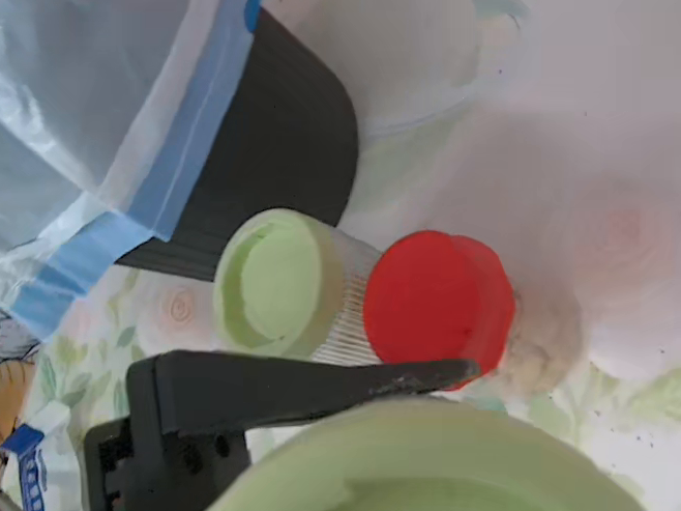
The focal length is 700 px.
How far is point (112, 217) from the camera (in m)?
0.33
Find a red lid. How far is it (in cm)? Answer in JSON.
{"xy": [433, 301], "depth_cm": 32.1}
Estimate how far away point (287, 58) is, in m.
0.46
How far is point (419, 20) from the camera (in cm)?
51.8
